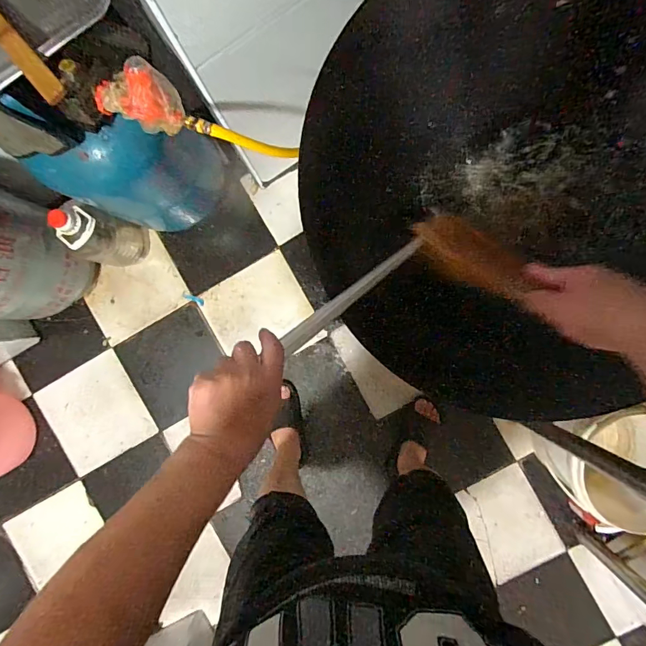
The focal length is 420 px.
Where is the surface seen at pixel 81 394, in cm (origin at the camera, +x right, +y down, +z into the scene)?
(-75.6, 22.3, 131.6)

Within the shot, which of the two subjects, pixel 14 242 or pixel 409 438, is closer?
pixel 14 242

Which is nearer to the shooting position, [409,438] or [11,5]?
[11,5]

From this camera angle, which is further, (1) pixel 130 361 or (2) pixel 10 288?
(1) pixel 130 361

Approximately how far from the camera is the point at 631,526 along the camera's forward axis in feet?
3.44

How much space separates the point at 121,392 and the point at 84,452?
0.22 m

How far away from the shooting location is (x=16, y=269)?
0.99 metres

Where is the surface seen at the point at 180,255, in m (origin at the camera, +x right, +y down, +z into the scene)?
(-0.441, -0.208, 1.295)

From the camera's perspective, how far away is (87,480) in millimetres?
1317

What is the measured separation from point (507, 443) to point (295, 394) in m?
0.64

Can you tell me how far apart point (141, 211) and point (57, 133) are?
41.2cm

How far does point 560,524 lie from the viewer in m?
1.21

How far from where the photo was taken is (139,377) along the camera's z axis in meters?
1.33

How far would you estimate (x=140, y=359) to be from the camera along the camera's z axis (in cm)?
132.3

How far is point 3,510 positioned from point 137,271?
870 mm

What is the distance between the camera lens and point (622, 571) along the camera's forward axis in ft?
3.27

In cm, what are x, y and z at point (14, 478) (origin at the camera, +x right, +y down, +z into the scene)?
(-97.3, 48.9, 132.3)

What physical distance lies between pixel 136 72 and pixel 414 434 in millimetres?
1086

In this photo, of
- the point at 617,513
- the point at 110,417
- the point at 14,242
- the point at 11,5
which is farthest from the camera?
the point at 110,417

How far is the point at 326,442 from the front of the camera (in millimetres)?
1309

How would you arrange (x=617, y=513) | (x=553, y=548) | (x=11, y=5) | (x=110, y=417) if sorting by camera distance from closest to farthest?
(x=11, y=5)
(x=617, y=513)
(x=553, y=548)
(x=110, y=417)

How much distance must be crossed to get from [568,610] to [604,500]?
13.99 inches

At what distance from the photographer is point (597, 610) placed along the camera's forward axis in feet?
3.92
